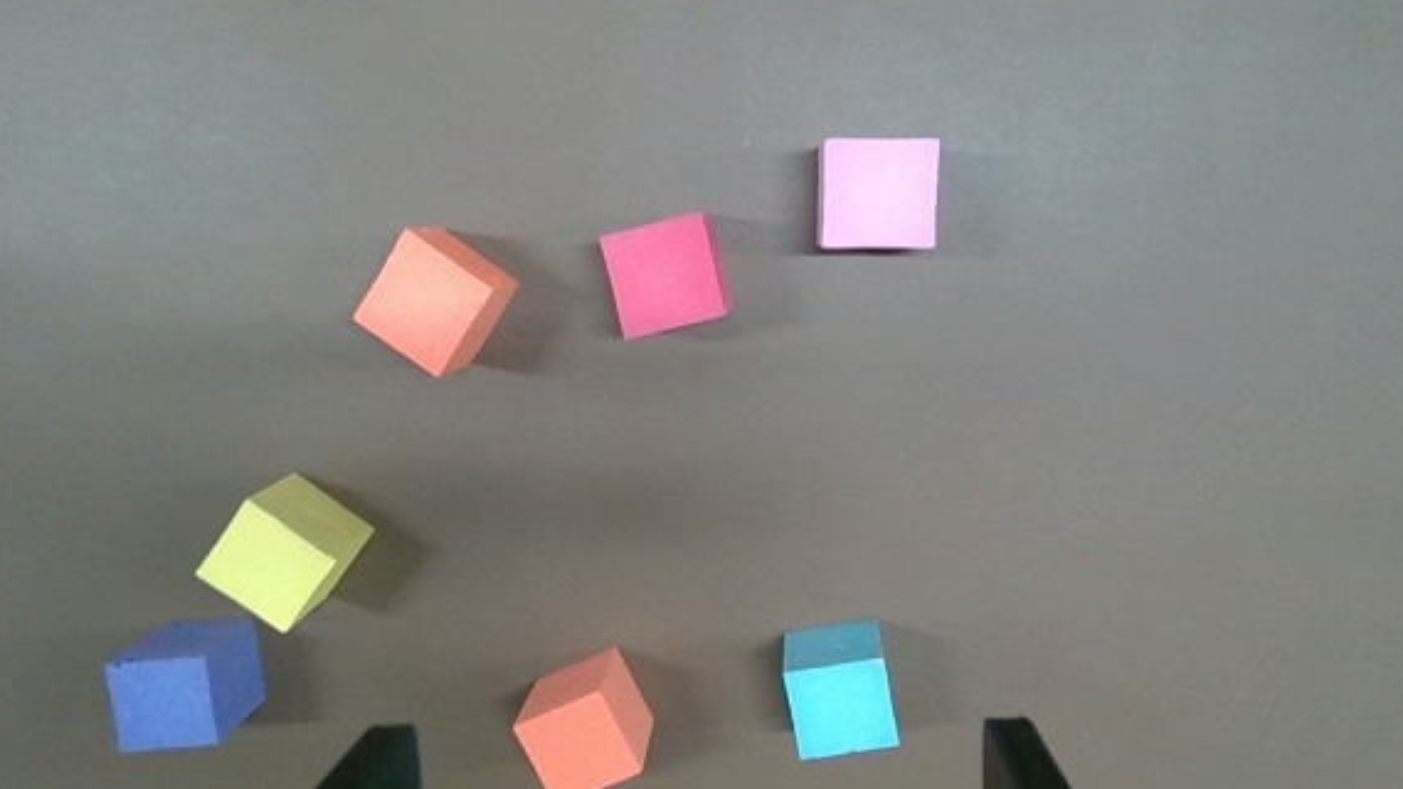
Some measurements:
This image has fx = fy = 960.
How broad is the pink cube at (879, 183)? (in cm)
6.3
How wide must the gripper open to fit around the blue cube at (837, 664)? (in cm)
6.2
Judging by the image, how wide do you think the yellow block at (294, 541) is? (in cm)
6.9
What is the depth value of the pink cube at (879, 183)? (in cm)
51.8
